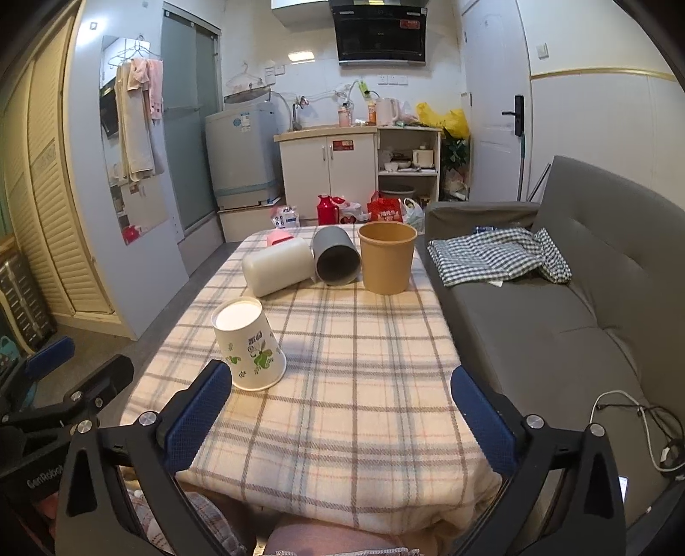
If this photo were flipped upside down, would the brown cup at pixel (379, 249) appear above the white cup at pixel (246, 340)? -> No
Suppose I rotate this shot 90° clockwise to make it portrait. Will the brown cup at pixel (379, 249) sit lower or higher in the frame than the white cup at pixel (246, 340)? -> Lower
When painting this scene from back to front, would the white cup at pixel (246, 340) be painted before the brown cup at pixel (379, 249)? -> No
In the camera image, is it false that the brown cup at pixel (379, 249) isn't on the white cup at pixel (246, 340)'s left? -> No
